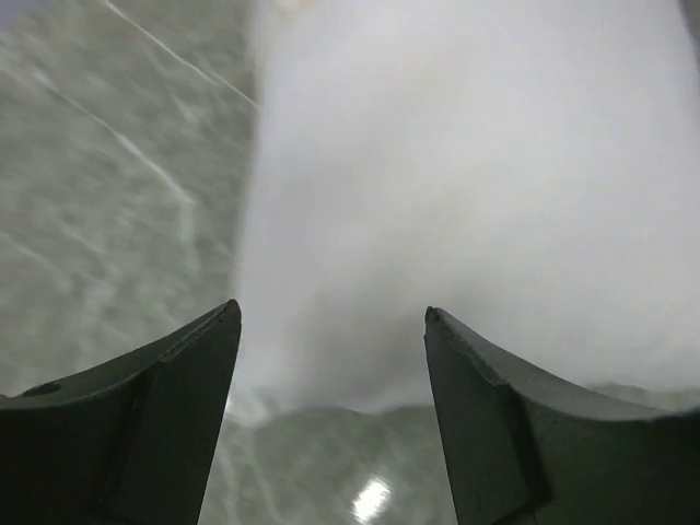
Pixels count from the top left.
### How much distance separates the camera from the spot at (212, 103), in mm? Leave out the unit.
407

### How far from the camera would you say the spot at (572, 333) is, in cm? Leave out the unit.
22.2

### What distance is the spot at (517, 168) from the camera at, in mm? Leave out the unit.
213

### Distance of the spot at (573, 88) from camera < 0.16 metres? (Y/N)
N

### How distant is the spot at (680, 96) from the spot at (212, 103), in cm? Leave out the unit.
36.1

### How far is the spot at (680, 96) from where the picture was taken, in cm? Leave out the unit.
21.3

